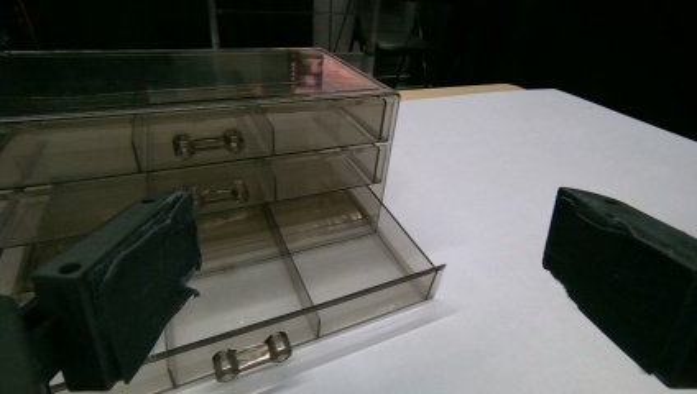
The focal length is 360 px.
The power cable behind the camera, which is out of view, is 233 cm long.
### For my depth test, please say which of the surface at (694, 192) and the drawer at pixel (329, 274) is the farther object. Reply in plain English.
Between the drawer at pixel (329, 274) and the surface at (694, 192), the one that lies farther from the camera is the surface at (694, 192).

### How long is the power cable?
233 cm

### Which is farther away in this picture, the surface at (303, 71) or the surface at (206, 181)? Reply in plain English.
Between the surface at (303, 71) and the surface at (206, 181), the greater distance from the camera belongs to the surface at (303, 71).

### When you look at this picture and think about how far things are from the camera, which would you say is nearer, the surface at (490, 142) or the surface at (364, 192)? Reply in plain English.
Measured from the camera, the closer of the surface at (490, 142) and the surface at (364, 192) is the surface at (364, 192).

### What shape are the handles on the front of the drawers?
They are shaped like small dumbbells, with a bar between two rounded ends.

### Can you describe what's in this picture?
A see-through plastic drawer unit stands on a white surface with its lowest visible drawer pulled open, and two gripper fingers reach in from the sides.

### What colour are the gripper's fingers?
The gripper's fingers are black.

